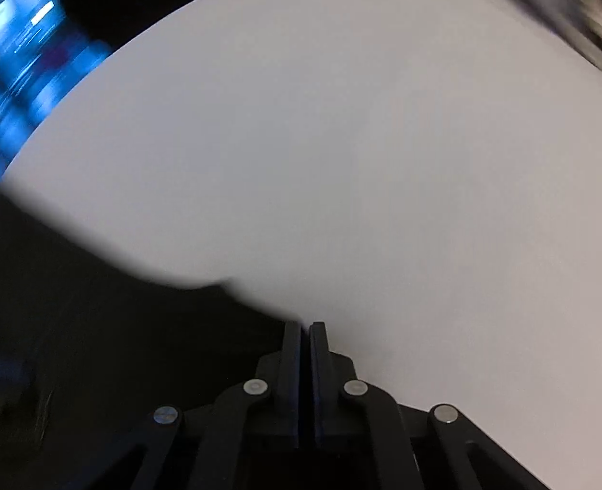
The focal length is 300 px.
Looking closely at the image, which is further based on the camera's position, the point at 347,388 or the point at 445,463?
the point at 347,388

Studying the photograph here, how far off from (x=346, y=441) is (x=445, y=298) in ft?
0.347

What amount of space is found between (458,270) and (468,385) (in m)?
0.064

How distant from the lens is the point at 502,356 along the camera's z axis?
0.126 m

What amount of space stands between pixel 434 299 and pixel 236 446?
12.5 cm

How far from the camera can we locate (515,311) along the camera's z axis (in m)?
0.136

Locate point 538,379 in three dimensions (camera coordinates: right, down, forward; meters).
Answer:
(0.139, 0.078, 0.117)

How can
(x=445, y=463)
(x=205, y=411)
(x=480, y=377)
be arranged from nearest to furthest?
(x=445, y=463) < (x=205, y=411) < (x=480, y=377)

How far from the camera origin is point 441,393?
0.123 meters

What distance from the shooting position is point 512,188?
0.568ft

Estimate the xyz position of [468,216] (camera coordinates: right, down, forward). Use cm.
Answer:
(10.5, -1.9, 16.4)

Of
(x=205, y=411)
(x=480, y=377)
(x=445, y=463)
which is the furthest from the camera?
(x=480, y=377)

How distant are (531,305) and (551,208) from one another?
3.50 inches

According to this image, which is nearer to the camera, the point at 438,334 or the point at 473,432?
the point at 473,432

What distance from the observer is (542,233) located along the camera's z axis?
15.7 cm

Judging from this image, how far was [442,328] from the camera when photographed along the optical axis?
137mm

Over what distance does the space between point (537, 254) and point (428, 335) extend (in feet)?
0.335

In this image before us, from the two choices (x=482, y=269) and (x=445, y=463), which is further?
(x=482, y=269)

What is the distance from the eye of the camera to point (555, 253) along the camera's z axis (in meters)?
0.150

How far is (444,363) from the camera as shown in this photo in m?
0.129

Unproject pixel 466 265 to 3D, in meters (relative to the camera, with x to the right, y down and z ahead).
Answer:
(0.094, 0.011, 0.150)

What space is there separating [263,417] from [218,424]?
0.013 metres

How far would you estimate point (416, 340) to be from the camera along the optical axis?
13.6 centimetres
